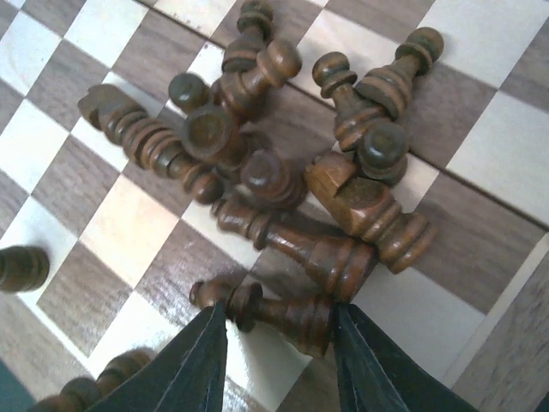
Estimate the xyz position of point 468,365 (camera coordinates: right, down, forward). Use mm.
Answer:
(53, 43, 89)

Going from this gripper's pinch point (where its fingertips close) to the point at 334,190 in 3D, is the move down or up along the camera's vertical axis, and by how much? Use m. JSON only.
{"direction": "up", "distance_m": 0.037}

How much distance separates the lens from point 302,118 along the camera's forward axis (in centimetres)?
11.0

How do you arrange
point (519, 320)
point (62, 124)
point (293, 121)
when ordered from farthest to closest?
point (62, 124) > point (293, 121) > point (519, 320)

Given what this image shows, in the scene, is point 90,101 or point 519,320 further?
point 90,101

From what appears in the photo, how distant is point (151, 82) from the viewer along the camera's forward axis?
126mm

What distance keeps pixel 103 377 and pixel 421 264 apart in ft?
0.323

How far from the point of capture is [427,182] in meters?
0.098

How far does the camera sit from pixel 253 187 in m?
0.085

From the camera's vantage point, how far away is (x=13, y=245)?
13.2cm

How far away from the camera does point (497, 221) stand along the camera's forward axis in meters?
0.092

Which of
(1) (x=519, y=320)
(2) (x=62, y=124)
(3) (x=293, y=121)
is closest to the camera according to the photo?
(1) (x=519, y=320)

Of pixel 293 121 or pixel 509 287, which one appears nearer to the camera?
pixel 509 287

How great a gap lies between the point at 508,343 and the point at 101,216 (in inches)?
5.30

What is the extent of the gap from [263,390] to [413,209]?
0.230ft

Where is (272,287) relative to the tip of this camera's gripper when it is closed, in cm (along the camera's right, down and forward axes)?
(-0.2, -0.8, 0.9)

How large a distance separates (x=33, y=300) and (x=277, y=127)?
0.368ft

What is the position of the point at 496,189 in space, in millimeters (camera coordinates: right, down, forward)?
(63, -5, 93)

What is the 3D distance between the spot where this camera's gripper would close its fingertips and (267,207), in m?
0.034

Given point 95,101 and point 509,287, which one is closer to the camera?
point 509,287

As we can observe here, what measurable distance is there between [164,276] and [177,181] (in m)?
0.033

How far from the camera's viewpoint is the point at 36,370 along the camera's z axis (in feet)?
0.400

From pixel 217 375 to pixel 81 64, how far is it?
130 millimetres

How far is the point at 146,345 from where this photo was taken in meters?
0.113

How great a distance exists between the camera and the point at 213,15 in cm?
12.4

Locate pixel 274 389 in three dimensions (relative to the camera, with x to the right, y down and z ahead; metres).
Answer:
(0.001, 0.055, 0.101)

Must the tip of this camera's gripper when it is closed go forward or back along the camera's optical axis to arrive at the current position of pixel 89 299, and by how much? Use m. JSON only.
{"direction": "forward", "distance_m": 0.025}
